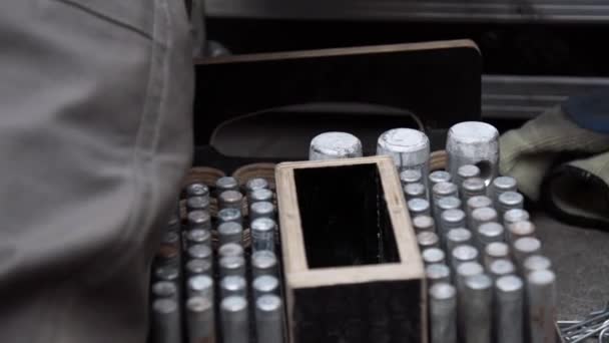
I want to know how far the cylindrical metal pin at (473,148) is from the camera. [centimetres] No need to be exact. Tell me briefly. Answer: Depth: 66 centimetres.
